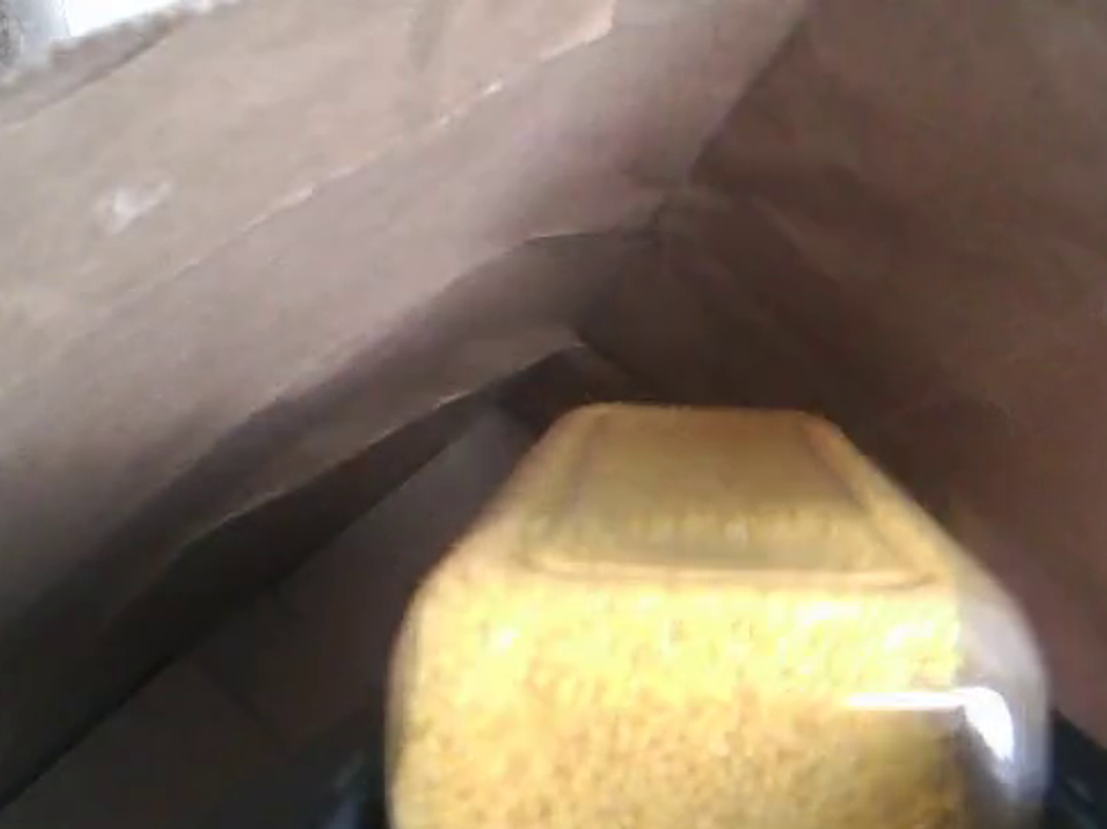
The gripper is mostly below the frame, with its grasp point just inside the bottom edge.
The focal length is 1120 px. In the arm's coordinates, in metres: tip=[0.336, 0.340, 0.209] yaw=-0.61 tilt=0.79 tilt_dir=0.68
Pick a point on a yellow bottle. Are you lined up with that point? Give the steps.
Yellow bottle: at (709, 750)
Going straight down, the gripper lands at: (706, 816)
Error right in the image ≈ -0.012 m
Error up in the image ≈ 0.000 m
Image right, in the arm's axes = (cos(yaw), sin(yaw)) = (cos(-0.61), sin(-0.61)) = (0.820, -0.573)
Image up, in the arm's axes = (-sin(yaw), cos(yaw)) = (0.573, 0.820)
Move = error right × image right + error up × image up = -0.012 × (0.820, -0.573) + 0.000 × (0.573, 0.820) = (-0.010, 0.007) m
Target = tip + move = (0.336, 0.340) + (-0.010, 0.007) = (0.326, 0.347) m
Length of the move = √((-0.010)² + 0.007²) = 0.012 m
Lined up (within 0.02 m)? 0.012 < 0.02, so yes
